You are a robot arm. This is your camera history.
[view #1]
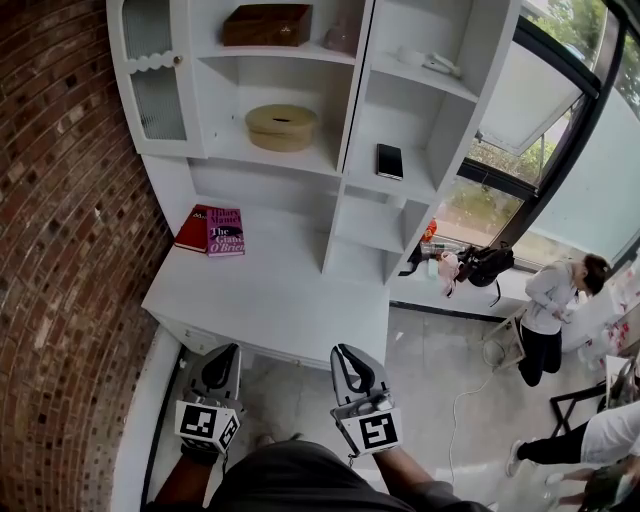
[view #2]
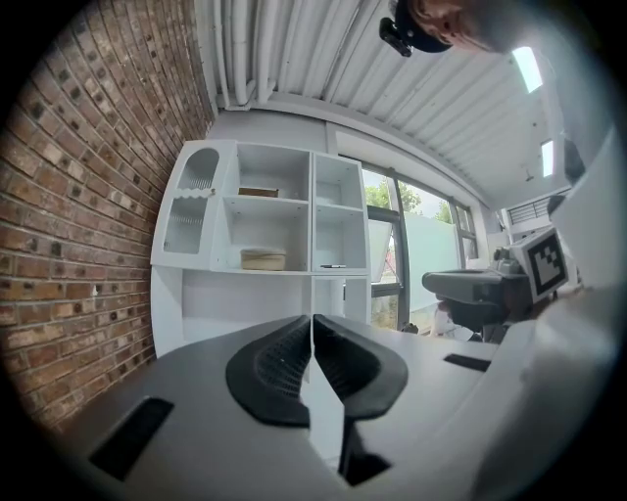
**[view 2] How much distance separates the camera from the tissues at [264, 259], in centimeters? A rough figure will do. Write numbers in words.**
Sixty-three centimetres

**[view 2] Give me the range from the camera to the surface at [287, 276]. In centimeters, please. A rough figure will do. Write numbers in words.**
Eighty-nine centimetres

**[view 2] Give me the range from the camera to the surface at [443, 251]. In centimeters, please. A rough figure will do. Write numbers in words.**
One hundred eighty-seven centimetres

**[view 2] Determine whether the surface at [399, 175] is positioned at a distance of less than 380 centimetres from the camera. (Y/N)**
Y

